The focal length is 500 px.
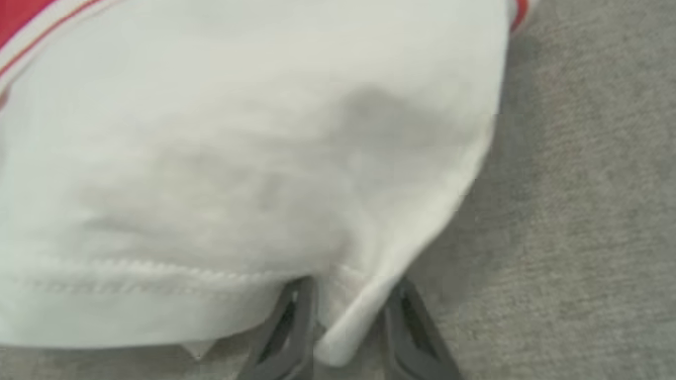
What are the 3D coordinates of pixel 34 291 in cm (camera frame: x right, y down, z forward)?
(-5.5, 1.9, 8.7)

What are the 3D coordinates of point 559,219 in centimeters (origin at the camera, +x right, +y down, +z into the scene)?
(4.5, 0.6, 10.1)

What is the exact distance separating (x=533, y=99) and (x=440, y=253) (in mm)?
44

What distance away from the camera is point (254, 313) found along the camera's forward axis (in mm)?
97

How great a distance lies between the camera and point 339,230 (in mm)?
91

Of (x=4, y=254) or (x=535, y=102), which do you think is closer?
(x=4, y=254)

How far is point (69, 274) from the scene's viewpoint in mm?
87

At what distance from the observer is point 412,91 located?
8.7 centimetres

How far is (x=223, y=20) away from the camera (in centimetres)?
9.9

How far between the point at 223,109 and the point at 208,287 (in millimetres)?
33

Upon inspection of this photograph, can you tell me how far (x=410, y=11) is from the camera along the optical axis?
0.09m

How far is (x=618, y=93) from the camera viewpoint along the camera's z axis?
4.42 inches

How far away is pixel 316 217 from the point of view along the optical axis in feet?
0.30

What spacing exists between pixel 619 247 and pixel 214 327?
8.0 cm

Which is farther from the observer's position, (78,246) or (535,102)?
(535,102)

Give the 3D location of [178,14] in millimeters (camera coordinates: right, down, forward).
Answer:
(-32, -35, 103)

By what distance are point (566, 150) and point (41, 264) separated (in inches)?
4.22

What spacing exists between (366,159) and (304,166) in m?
0.01

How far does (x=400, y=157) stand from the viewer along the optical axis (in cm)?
9.1

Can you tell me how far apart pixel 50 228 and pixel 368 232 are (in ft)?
0.19
